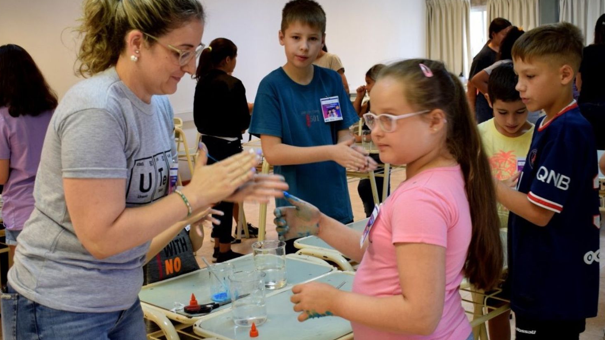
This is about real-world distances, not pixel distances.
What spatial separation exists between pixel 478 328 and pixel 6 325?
5.67 feet

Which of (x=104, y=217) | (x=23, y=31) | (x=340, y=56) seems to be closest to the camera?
(x=104, y=217)

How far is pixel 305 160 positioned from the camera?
89.5 inches

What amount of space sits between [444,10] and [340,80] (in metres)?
10.0

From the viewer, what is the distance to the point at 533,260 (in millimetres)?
1856

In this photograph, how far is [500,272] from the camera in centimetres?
143

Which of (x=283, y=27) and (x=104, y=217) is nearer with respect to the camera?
(x=104, y=217)

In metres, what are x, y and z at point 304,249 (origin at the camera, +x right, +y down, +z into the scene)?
(0.01, 0.33, 2.48)

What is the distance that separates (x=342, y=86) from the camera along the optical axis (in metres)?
2.60

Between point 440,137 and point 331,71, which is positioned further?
point 331,71

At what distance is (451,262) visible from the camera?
127 centimetres

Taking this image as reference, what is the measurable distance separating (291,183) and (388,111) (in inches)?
46.7

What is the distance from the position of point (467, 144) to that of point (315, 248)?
1214mm

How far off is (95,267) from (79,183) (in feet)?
0.70

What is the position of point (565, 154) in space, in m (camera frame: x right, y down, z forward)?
(0.77, -0.05, 1.77)

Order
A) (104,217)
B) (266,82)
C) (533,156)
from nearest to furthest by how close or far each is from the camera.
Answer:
(104,217)
(533,156)
(266,82)

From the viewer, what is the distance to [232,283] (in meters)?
1.76

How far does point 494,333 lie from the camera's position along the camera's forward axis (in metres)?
2.53

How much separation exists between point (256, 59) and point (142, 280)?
7.27 m

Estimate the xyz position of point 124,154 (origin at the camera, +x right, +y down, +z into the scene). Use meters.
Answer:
(-0.36, -0.03, 1.24)

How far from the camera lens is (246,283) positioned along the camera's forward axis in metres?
1.76

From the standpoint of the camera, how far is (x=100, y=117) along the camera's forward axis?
1180mm

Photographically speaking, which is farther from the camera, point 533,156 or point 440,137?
point 533,156
